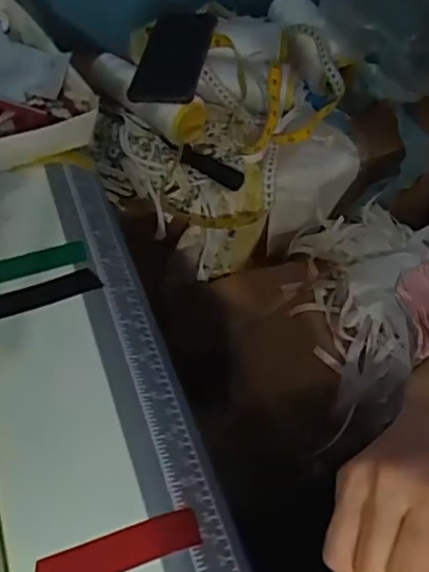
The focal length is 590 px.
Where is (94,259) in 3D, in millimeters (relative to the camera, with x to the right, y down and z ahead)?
(-77, -17, 380)

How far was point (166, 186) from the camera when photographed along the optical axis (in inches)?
26.03

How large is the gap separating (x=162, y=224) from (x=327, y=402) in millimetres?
276

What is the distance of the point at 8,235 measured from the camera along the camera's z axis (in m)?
0.39

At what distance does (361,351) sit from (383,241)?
0.14 m

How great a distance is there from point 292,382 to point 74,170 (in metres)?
0.38

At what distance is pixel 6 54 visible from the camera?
48.7 centimetres

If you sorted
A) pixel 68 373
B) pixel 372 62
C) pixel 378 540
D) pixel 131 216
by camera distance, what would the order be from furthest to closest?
pixel 372 62 > pixel 131 216 > pixel 68 373 > pixel 378 540

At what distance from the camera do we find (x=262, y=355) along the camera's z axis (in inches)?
27.36

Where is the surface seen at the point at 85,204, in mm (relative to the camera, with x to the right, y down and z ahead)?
(-91, -58, 415)

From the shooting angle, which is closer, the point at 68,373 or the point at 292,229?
the point at 68,373

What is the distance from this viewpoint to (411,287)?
405 mm

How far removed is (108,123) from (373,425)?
0.47m

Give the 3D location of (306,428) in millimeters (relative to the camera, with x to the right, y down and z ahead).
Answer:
(106, 164, 692)

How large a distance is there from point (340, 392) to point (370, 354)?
0.06 m

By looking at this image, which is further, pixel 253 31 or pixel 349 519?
pixel 253 31

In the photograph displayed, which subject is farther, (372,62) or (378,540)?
(372,62)

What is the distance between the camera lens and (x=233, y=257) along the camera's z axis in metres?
0.73

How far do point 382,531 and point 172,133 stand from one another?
539 millimetres

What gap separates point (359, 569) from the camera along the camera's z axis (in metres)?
0.29

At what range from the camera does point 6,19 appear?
0.51m

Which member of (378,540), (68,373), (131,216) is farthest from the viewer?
(131,216)

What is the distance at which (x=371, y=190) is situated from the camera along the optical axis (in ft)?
2.45
